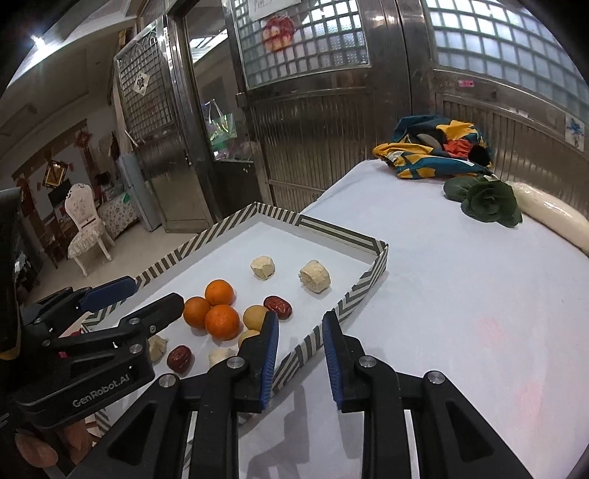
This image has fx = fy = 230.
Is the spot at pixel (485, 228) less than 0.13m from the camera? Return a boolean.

false

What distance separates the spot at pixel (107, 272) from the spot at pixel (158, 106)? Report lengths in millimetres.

1777mm

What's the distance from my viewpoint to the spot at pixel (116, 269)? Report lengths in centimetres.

187.0cm

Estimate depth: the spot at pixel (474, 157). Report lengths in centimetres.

39.0cm

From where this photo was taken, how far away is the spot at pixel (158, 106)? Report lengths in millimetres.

1242mm

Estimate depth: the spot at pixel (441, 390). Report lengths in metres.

0.059m

